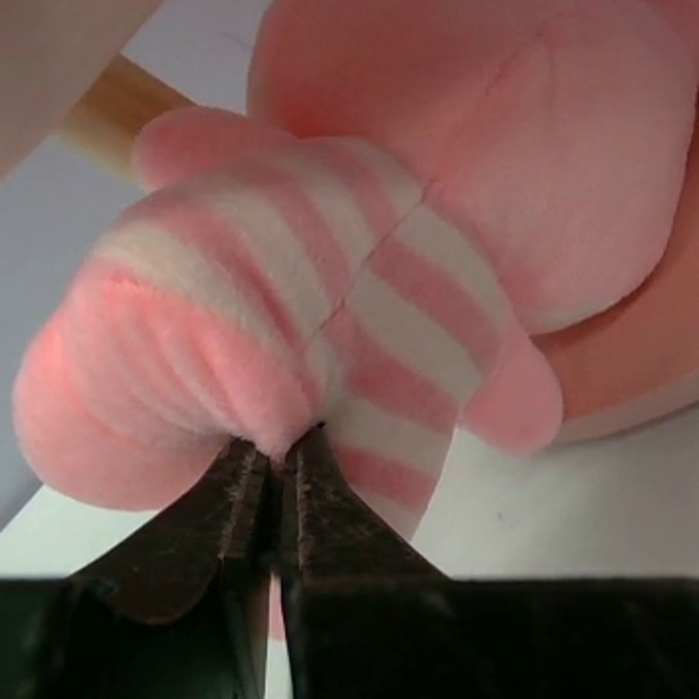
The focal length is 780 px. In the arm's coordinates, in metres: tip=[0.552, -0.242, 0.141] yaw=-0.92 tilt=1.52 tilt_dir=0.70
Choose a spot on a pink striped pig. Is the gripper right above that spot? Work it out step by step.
Pink striped pig: at (468, 202)
Where the gripper would land: (284, 436)
Offset right in the picture ≈ 0.039 m
Offset up in the picture ≈ 0.045 m
Picture right, in the arm's axes = (cos(yaw), sin(yaw)) = (cos(-0.92), sin(-0.92)) = (0.606, -0.796)
Picture up, in the arm's axes = (-sin(yaw), cos(yaw)) = (0.796, 0.606)
Move = offset right × picture right + offset up × picture up = 0.039 × (0.606, -0.796) + 0.045 × (0.796, 0.606) = (0.059, -0.004) m
New position = tip + move = (0.552, -0.242) + (0.059, -0.004) = (0.611, -0.246) m
Length of the move = √(0.059² + (-0.004)²) = 0.059 m
Lined up (within 0.02 m)? 0.059 ≥ 0.02, so no
